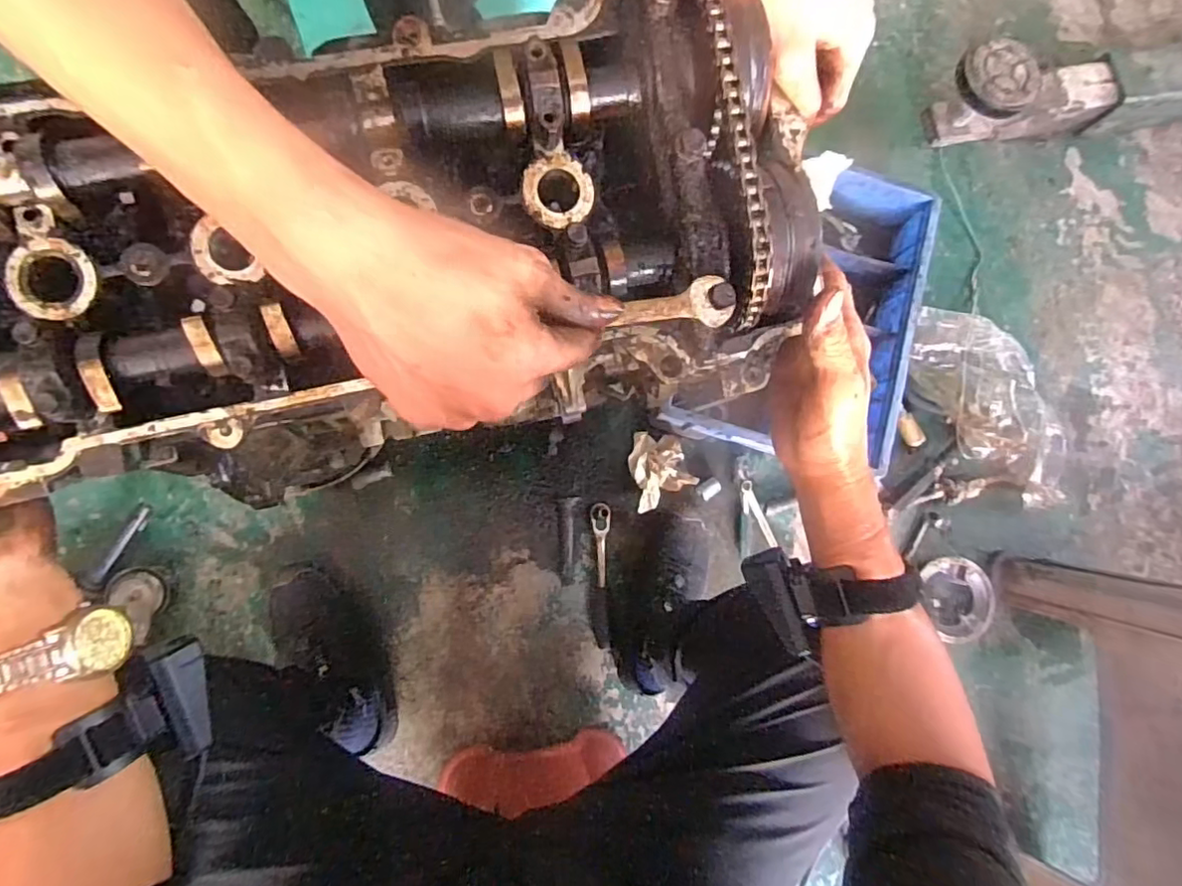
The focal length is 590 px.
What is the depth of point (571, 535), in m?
0.815
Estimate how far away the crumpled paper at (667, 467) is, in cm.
83.5
